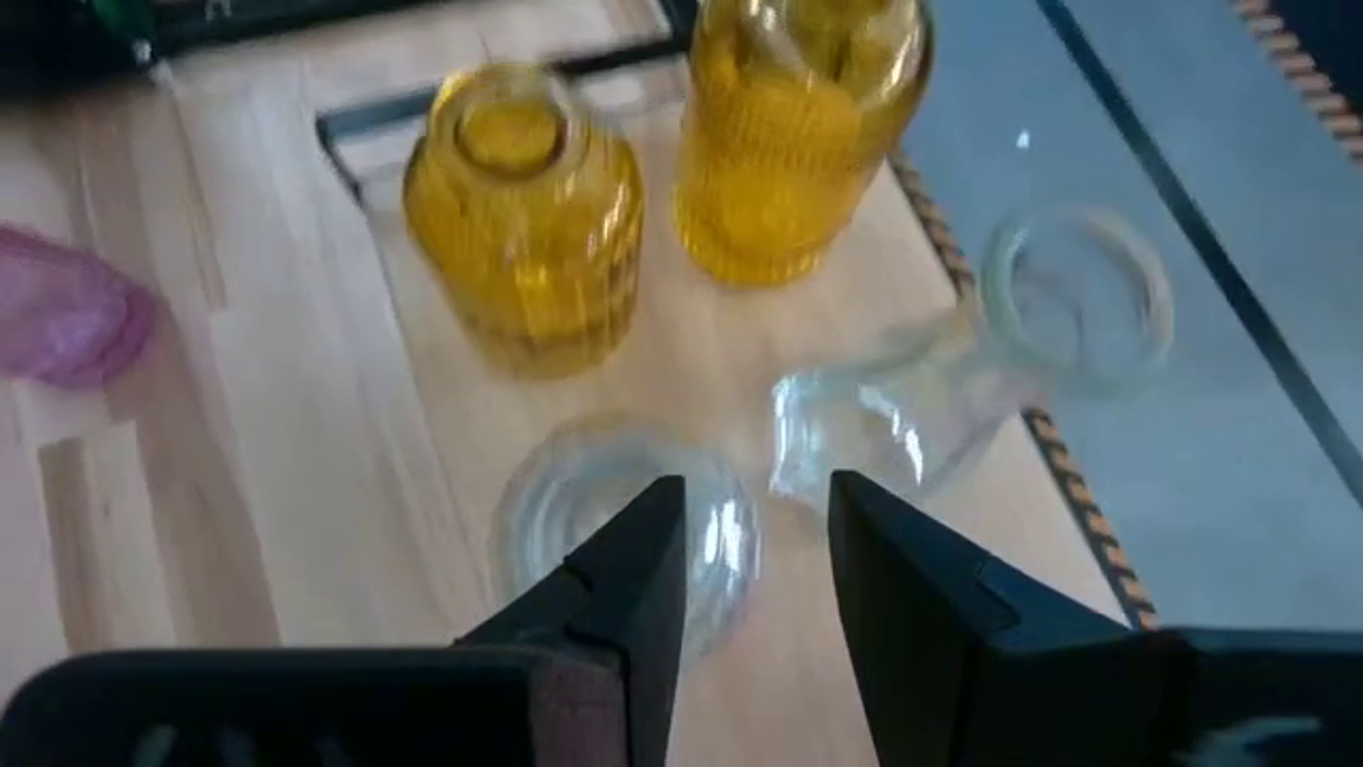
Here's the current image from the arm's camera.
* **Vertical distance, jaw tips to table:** 267mm.
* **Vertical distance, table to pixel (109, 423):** 0mm.
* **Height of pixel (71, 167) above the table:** 0mm.
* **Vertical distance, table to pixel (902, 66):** 243mm.
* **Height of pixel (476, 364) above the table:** 146mm.
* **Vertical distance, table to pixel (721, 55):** 236mm.
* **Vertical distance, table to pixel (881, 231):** 148mm.
